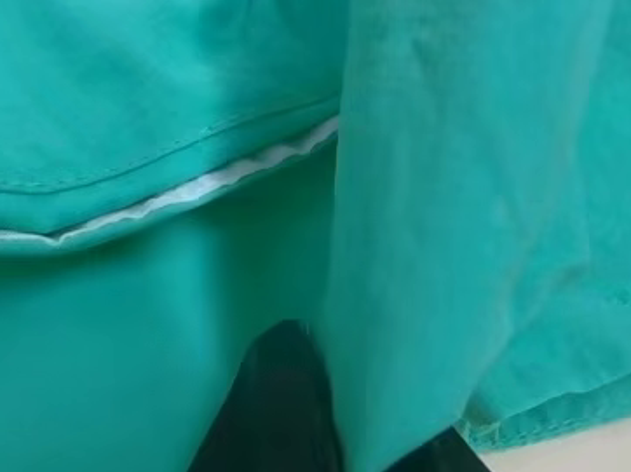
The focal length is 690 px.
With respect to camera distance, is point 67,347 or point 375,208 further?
point 67,347

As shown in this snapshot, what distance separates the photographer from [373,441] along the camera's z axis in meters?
0.063

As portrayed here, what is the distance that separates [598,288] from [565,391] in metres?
0.019

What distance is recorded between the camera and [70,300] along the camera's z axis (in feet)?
0.325

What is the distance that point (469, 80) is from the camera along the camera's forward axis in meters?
0.071

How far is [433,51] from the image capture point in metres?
0.071

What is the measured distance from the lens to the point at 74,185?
0.098m

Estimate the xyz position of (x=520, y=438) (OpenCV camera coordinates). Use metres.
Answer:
(0.036, 0.035, 0.121)

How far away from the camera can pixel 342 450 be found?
0.064m

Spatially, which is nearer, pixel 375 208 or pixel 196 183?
pixel 375 208

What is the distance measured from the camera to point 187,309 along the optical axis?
0.328 ft

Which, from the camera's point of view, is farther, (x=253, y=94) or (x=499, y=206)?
(x=253, y=94)

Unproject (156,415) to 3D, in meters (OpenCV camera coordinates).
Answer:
(-0.022, 0.025, 0.093)

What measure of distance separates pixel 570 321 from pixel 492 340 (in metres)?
0.051

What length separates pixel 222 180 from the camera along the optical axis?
10.3cm

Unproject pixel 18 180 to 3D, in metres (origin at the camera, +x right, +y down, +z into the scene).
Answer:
(-0.043, -0.008, 0.097)

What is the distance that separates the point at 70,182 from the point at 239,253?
0.027 meters

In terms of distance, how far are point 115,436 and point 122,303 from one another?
0.064 feet

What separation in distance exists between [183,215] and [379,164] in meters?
0.044

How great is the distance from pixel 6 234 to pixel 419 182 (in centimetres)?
6.0

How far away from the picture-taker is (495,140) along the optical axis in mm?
71
